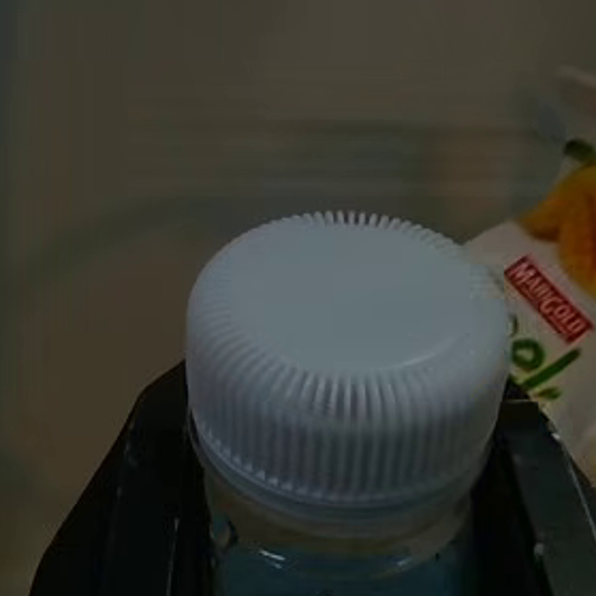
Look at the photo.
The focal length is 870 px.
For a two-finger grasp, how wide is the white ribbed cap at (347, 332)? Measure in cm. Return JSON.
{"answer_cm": 2.6}
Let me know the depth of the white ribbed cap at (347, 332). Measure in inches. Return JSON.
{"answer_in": 2.8}
